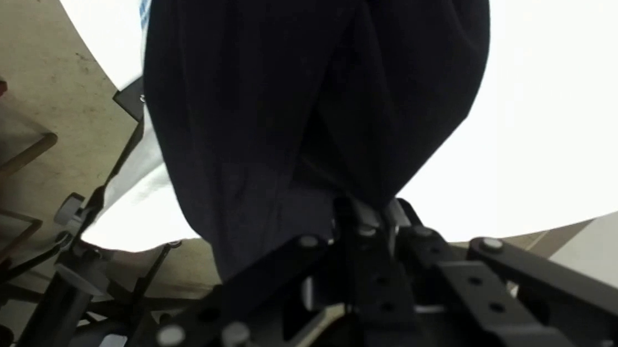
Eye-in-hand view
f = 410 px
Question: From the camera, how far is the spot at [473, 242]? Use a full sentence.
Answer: The distance between the lens and the spot at [473, 242] is 12.5 cm.

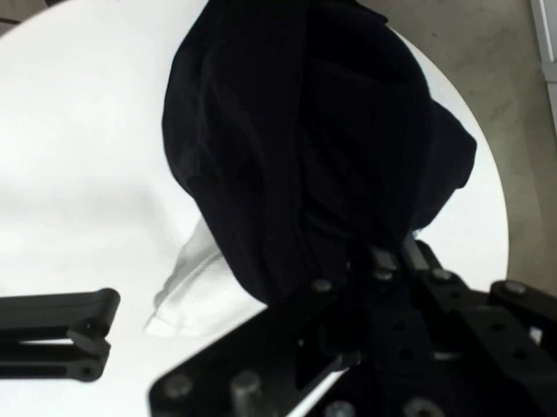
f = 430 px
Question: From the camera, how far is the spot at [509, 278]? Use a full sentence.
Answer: The distance between the lens and the spot at [509, 278] is 159.3 cm.

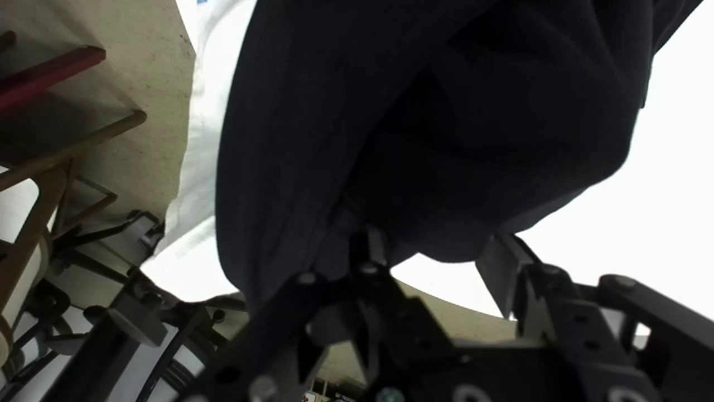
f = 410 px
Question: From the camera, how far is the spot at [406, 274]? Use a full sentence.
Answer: The distance between the lens and the spot at [406, 274] is 56.9 cm.

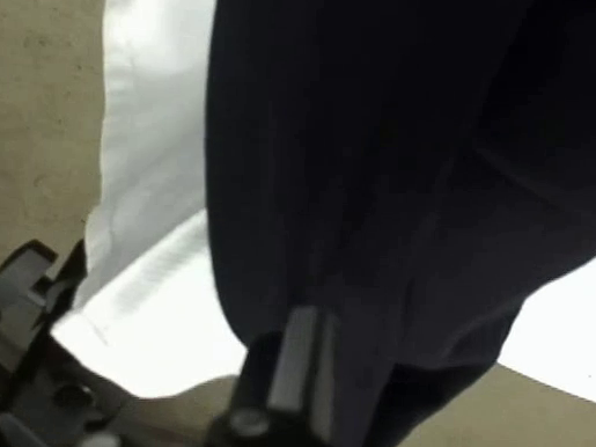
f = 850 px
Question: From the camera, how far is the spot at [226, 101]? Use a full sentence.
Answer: The distance between the lens and the spot at [226, 101] is 20.4 cm.

